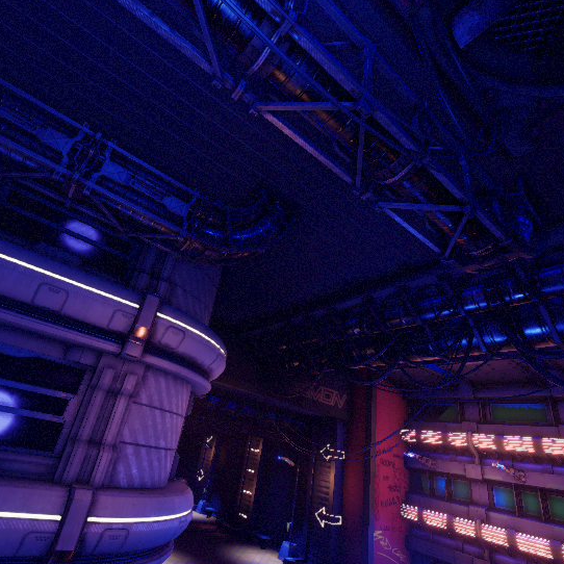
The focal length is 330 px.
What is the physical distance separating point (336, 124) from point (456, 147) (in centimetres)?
251

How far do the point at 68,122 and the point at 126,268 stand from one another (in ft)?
14.8

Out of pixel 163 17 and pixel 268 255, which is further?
pixel 268 255

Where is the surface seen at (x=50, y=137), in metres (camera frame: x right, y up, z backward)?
(-4.34, 2.69, -6.03)

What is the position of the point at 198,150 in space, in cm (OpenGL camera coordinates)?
(-218, 338, -855)

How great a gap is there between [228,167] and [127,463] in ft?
26.9

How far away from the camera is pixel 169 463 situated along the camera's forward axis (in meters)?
9.77

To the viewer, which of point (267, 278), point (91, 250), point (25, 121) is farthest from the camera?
point (267, 278)

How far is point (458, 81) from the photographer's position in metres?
5.24

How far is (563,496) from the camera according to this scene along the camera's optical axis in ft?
58.7

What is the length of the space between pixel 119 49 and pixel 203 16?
4.38m

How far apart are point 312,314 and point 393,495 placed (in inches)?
609

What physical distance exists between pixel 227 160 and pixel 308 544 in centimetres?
2479

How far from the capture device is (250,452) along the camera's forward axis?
100ft

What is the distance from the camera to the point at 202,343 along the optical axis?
982 cm

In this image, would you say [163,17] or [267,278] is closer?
[163,17]

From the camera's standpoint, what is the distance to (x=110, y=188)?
6.73 m

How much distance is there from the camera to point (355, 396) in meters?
24.9

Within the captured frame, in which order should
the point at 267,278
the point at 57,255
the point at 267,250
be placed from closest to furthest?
the point at 57,255, the point at 267,250, the point at 267,278

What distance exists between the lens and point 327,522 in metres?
21.4

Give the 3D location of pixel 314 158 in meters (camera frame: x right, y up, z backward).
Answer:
(0.78, 3.02, -8.33)

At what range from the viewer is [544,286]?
9859 mm

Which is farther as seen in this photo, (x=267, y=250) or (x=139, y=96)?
(x=267, y=250)
